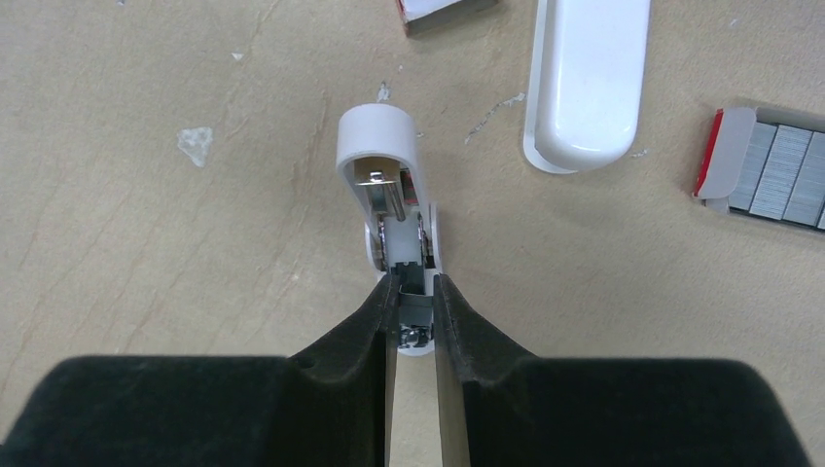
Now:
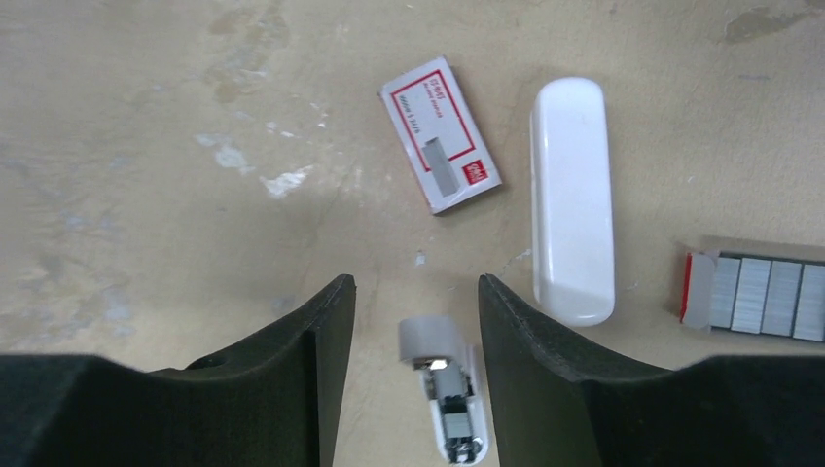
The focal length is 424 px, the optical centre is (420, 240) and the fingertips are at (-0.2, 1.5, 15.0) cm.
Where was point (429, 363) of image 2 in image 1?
[377, 176]
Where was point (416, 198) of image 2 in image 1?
[387, 11]
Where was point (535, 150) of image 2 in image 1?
out of view
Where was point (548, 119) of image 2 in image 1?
out of view
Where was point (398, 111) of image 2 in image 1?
out of view
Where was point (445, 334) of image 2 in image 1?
[400, 130]
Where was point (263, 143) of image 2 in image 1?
out of view
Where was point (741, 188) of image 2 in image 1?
[792, 40]
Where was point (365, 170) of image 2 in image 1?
out of view
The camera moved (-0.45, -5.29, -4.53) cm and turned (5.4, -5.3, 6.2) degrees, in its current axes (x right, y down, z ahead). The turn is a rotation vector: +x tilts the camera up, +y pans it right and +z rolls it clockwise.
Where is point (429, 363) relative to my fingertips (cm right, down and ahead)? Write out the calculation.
Same point in image 1: (377, 176)
Lens distortion: small
Corrected for the turn = (377, 176) rotated by (-5.4, 5.3, -6.2) degrees = (412, 219)
Parallax in y = 219 - 363 = -144 px
Pixels from centre = 219 - 240 = -21 px
Depth = (focal length * move down - pixels from centre * move ahead) / parallax = (424 * (-5.29) - (-21) * (-4.53)) / (-144) = (-2242.96 - 95.13) / (-144) = -2338.09 / (-144) = 16.2 cm
Right of the camera = (x - centre x) * depth / focal length = (429 - 420) * 16.2 / 424 = 0.3 cm
Down from the camera = (y - centre y) * depth / focal length = (363 - 240) * 16.2 / 424 = 4.7 cm
Offset = (right, down, depth) - fingertips = (0.3, 4.7, 16.2) - (-0.2, 1.5, 15.0) = (0.5, 3.2, 1.2) cm
Would the fingertips close on that exact spot? no
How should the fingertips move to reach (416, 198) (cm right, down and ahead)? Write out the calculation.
Same point in image 1: (387, 11)
Lens distortion: small
Corrected for the turn = (387, 11) rotated by (-5.4, 5.3, -6.2) degrees = (406, 64)
Parallax in y = 64 - 198 = -134 px
Pixels from centre = 64 - 240 = -176 px
Depth = (focal length * move down - pixels from centre * move ahead) / parallax = (424 * (-5.29) - (-176) * (-4.53)) / (-134) = (-2242.96 - 797.28) / (-134) = -3040.24 / (-134) = 22.7 cm
Right of the camera = (x - centre x) * depth / focal length = (416 - 420) * 22.7 / 424 = -0.2 cm
Down from the camera = (y - centre y) * depth / focal length = (198 - 240) * 22.7 / 424 = -2.2 cm
Offset = (right, down, depth) - fingertips = (-0.2, -2.2, 22.7) - (-0.2, 1.5, 15.0) = (0.0, -3.7, 7.7) cm
Would the fingertips close on that exact spot? no
